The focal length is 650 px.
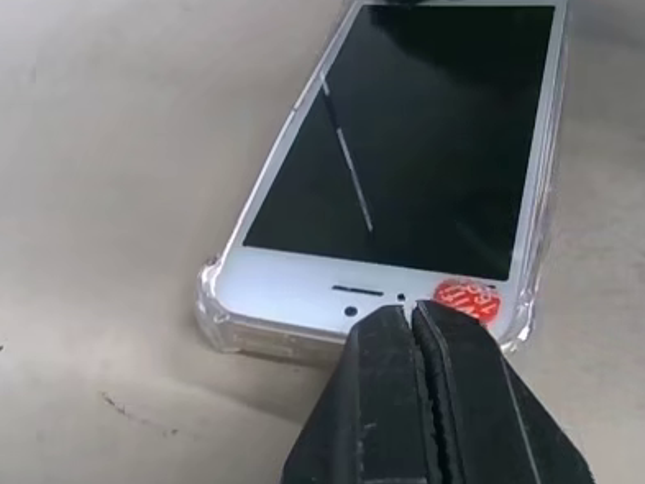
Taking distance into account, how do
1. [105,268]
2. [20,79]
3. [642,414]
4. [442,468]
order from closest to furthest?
[442,468] → [642,414] → [105,268] → [20,79]

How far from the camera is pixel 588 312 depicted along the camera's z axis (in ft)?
0.37

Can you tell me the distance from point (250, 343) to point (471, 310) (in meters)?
0.04

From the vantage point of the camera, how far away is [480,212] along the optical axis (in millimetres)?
120

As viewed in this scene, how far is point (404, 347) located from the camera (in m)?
0.08

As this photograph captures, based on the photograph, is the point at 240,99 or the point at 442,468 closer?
the point at 442,468

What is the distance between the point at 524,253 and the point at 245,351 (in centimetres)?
5.2

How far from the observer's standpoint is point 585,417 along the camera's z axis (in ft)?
0.33

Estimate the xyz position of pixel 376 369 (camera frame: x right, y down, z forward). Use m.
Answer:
(0.006, 0.014, 0.072)

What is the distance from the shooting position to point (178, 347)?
116mm

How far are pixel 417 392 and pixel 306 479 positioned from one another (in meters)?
0.01

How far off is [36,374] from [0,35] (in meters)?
0.12

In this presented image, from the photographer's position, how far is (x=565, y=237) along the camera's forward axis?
12.6 cm

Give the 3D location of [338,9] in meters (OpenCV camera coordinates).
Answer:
(0.005, -0.062, 0.180)

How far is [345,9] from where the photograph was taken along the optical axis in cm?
17.7

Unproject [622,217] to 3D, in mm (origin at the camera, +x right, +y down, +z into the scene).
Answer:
(61, -5, 128)

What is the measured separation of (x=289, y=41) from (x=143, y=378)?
3.92 inches

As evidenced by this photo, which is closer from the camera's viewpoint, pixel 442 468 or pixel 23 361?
pixel 442 468

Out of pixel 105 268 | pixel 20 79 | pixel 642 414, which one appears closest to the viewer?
pixel 642 414

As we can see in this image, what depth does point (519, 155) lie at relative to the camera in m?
0.13

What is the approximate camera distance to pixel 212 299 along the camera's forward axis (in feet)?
0.37

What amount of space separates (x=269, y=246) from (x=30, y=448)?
55mm

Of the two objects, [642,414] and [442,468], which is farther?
[642,414]
